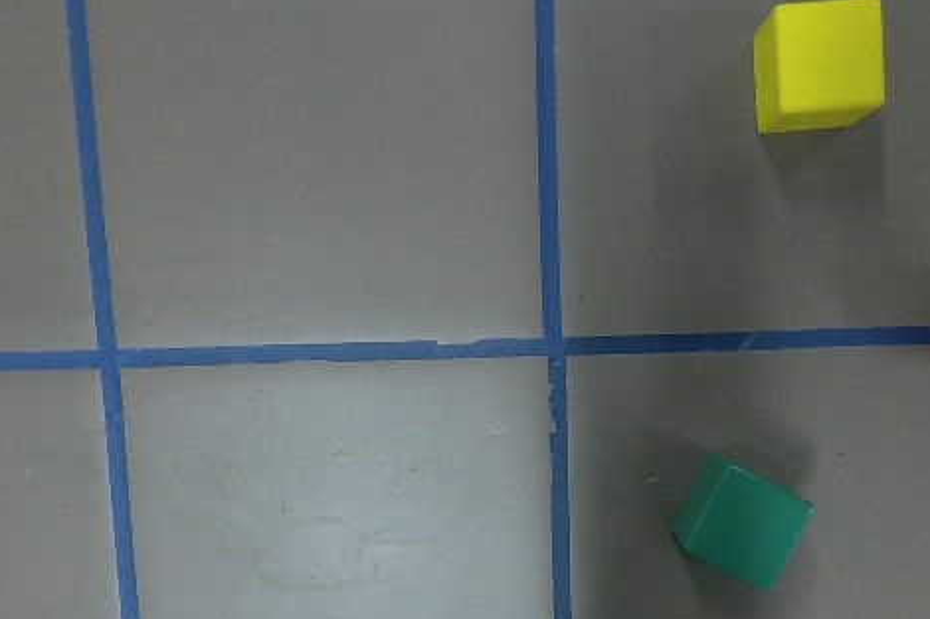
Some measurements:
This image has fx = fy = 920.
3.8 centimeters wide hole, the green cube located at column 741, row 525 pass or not no
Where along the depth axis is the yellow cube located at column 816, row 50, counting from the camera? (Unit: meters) 0.425 meters
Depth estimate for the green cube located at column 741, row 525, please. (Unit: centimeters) 45.2 centimeters
